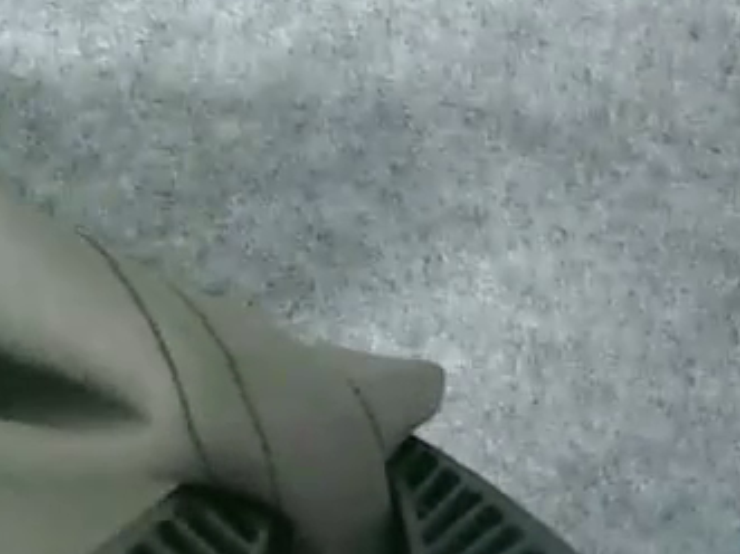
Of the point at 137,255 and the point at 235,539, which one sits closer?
the point at 235,539

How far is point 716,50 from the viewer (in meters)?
0.259

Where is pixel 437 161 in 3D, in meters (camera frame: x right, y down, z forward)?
(0.017, -0.029, 0.253)

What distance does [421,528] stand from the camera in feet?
0.367

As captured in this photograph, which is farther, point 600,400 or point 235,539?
point 600,400

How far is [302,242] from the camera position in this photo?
0.251m

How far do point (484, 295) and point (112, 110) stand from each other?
102mm

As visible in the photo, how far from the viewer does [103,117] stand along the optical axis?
249 millimetres

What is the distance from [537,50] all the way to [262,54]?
0.070 metres

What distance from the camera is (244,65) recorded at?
0.826ft

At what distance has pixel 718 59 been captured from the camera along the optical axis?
0.259 metres

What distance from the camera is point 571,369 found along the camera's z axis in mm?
254

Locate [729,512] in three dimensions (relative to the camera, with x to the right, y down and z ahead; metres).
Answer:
(0.093, 0.061, 0.255)

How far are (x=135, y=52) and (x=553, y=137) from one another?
10.6cm

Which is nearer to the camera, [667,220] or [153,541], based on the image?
[153,541]

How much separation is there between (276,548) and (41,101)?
0.167 m

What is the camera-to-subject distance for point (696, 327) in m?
0.256

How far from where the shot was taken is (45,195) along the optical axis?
9.77 inches

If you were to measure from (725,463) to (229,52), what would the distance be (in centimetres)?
16.3

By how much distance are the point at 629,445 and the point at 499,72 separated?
10.1 centimetres

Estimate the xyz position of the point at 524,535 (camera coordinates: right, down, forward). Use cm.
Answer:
(1.7, 2.8, 10.9)
